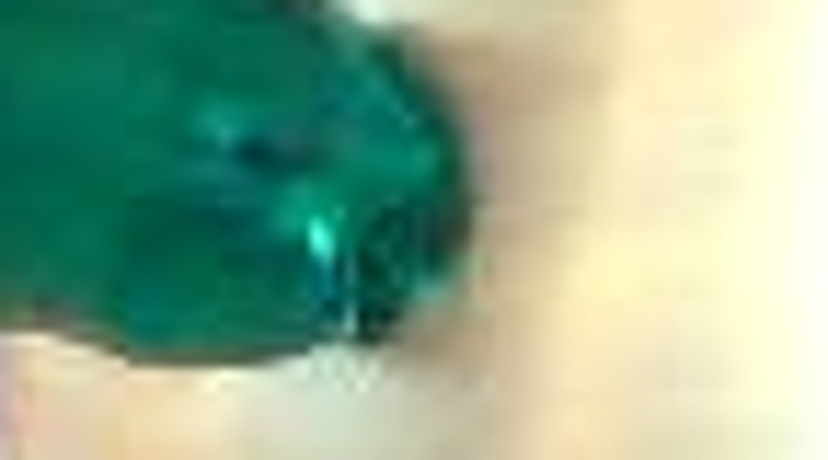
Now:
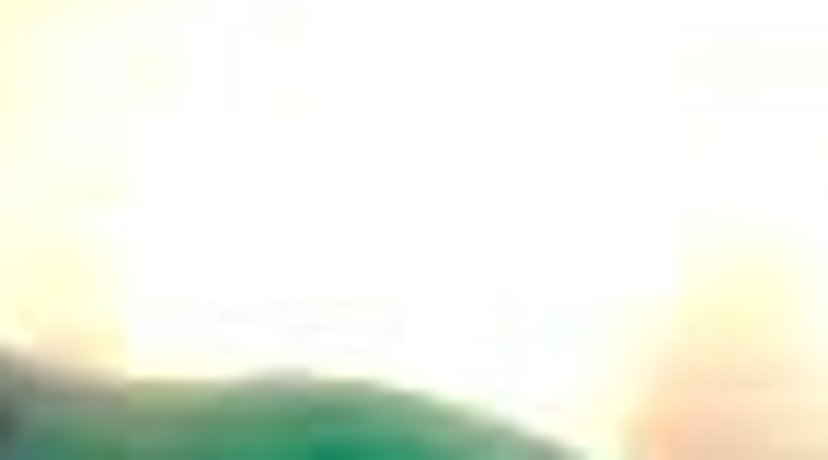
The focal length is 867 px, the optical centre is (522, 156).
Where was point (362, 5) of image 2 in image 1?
out of view
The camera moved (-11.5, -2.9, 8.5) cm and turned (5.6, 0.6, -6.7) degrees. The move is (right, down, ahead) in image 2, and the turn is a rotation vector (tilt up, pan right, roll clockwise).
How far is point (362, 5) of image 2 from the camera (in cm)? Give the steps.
Same point in image 1: out of view, so can't triangulate
Depth: about 21.2 cm
